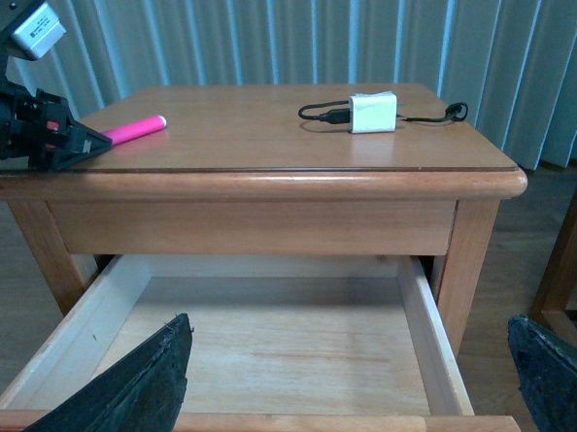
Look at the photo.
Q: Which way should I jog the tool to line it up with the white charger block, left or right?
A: right
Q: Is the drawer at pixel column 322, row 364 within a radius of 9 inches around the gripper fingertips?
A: No.
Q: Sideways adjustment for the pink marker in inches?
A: left by 7.1
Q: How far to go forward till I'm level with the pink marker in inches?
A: 13.8
